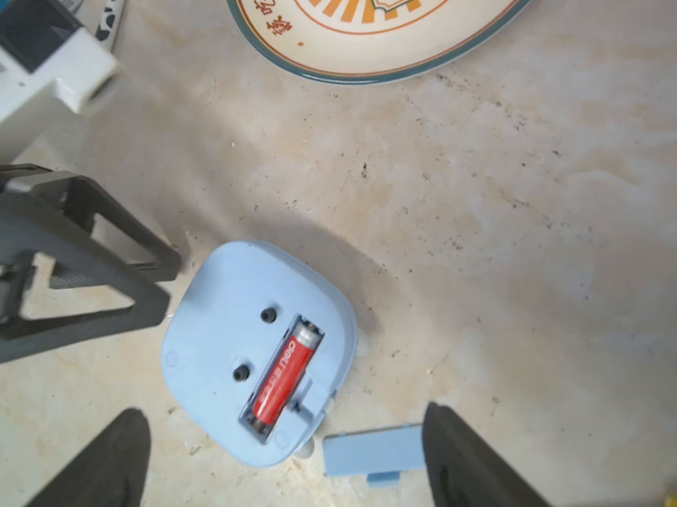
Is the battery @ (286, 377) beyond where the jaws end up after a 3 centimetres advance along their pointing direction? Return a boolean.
True

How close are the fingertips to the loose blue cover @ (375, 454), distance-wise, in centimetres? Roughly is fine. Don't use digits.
Twelve centimetres

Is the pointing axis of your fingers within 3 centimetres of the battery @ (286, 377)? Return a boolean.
False

